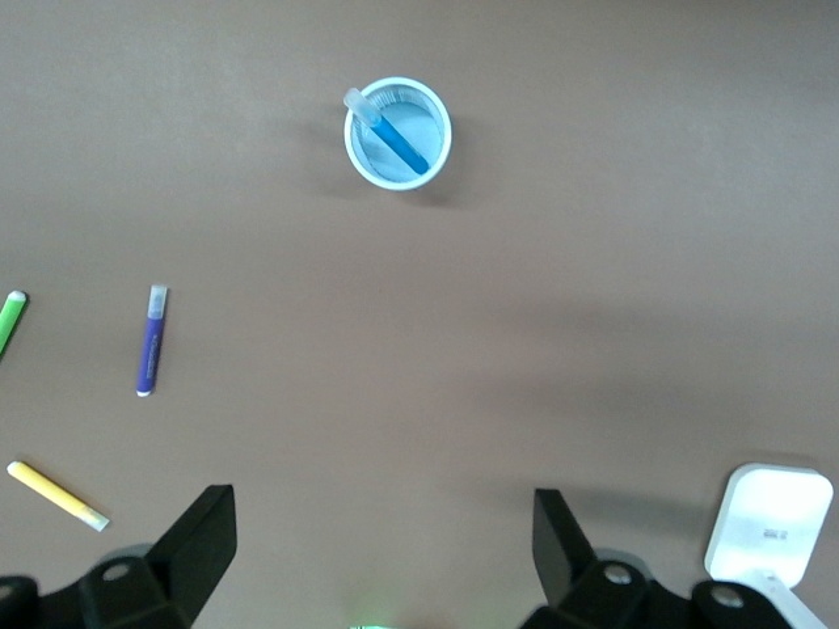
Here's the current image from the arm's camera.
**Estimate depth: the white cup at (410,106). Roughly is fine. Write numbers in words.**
five hundred millimetres

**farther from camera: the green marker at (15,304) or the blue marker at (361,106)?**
the green marker

